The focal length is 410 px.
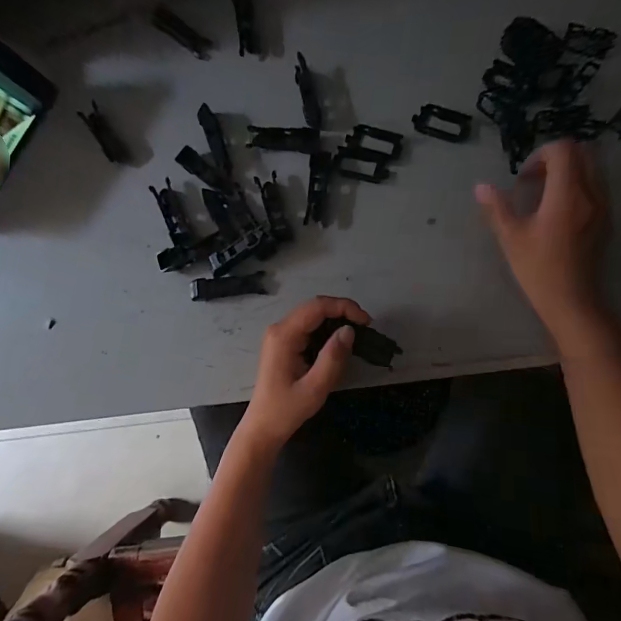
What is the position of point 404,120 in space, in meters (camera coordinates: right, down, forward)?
(0.085, -0.172, 0.366)

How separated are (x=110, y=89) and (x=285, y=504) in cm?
46.8

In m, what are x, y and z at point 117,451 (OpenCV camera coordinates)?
(-0.528, 0.385, 1.110)

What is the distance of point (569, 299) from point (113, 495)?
1.18 meters

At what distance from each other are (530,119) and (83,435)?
46.88 inches

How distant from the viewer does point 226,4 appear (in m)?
0.39

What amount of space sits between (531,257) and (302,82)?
0.829 feet

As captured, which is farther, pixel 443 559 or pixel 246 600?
pixel 443 559

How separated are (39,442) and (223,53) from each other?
3.506 feet

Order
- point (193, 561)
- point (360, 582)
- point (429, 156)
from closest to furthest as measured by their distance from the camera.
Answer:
point (193, 561), point (360, 582), point (429, 156)

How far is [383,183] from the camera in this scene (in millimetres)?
365

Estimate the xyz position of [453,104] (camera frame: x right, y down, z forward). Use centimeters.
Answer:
(12.7, -18.3, 36.1)

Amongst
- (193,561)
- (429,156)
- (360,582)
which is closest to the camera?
(193,561)

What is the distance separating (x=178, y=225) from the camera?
37.4 cm

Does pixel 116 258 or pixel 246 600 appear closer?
pixel 246 600

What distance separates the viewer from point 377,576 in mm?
327

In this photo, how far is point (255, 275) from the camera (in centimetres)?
36.3

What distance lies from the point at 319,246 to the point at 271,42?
20.4 cm

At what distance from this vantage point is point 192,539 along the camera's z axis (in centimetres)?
29.7

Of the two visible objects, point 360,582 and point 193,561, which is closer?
point 193,561

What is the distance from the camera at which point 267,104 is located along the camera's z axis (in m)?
0.38

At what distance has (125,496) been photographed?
1093 mm

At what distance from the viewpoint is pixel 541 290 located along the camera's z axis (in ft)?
0.99
